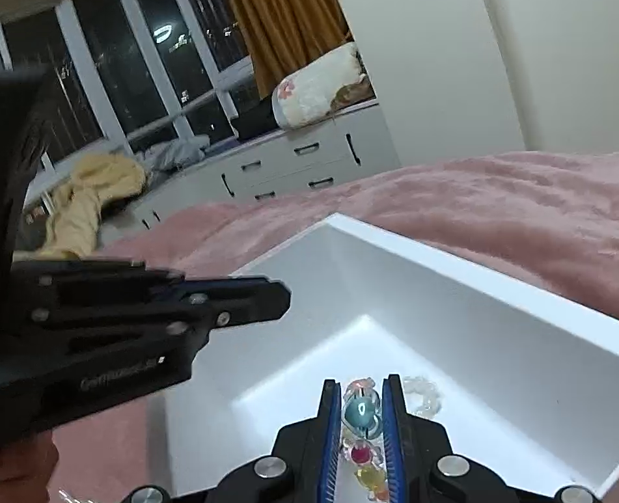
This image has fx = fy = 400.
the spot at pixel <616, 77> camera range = 75.0 cm
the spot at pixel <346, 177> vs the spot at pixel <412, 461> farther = the spot at pixel <346, 177>
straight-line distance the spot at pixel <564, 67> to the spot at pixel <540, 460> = 104.7 cm
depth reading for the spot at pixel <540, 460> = 16.2 cm
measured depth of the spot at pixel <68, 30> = 215.1 cm
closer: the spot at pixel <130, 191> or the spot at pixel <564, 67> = the spot at pixel <564, 67>
